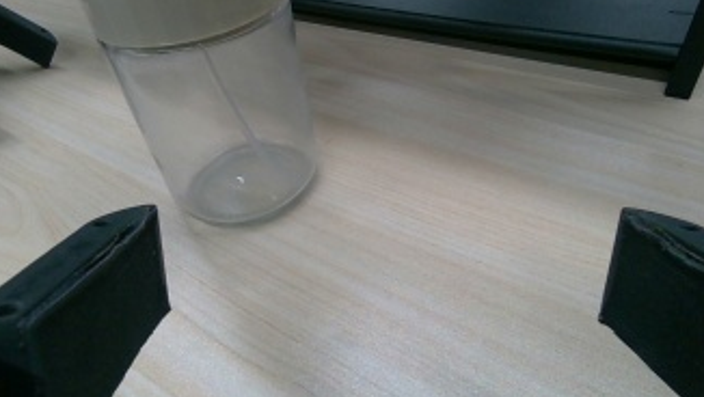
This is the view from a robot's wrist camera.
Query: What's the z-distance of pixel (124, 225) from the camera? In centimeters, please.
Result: approx. 8.1 cm
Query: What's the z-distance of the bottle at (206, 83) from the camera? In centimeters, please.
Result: approx. 14.1 cm
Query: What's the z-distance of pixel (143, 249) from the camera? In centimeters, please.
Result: approx. 8.4 cm
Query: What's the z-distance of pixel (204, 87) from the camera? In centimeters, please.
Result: approx. 14.2 cm
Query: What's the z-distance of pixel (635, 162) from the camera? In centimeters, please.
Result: approx. 19.4 cm
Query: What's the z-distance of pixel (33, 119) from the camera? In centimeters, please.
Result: approx. 26.3 cm
